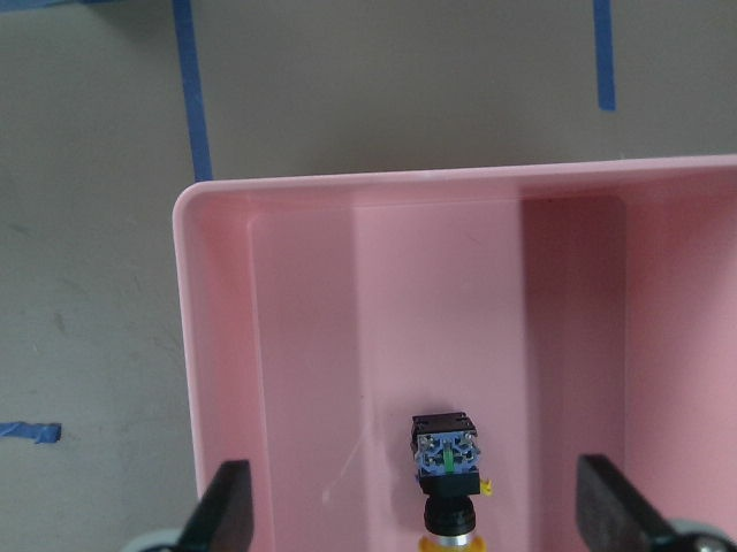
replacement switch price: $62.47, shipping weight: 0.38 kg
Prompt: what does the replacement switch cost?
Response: $62.47

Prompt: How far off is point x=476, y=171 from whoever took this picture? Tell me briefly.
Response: The distance from the camera to point x=476, y=171 is 20.5cm.

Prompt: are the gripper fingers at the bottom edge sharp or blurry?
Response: blurry, out of focus

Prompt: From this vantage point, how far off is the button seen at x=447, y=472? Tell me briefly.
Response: The button seen at x=447, y=472 is at a depth of 28.9cm.

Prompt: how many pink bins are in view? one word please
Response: one

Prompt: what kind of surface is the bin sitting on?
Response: it's on a plain grey surface with strips of blue tape on it.

